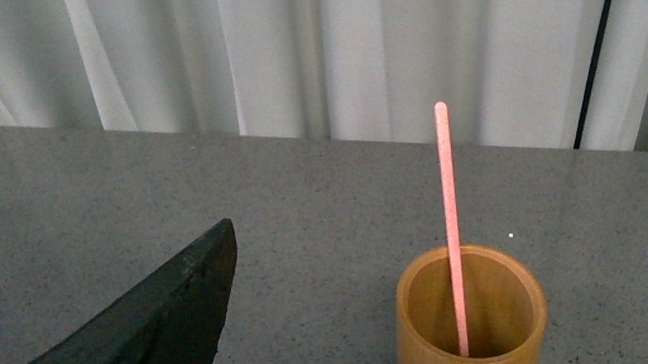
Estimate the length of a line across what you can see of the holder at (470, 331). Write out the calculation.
True size ≈ 7.5 cm
Opposite edges: (398, 331), (543, 331)
Size in pixels = 543 - 398 = 145 px
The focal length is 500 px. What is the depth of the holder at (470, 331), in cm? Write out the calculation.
Distance from the camera = focal length × true size / size in pixels = 500 × 7.5 / 145 = 25.9 cm
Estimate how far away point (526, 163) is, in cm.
61.6
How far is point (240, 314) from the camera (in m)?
0.427
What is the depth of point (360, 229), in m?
0.517
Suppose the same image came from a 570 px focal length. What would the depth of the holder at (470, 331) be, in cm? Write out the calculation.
Distance from the camera = focal length × true size / size in pixels = 570 × 7.5 / 145 = 29.5 cm
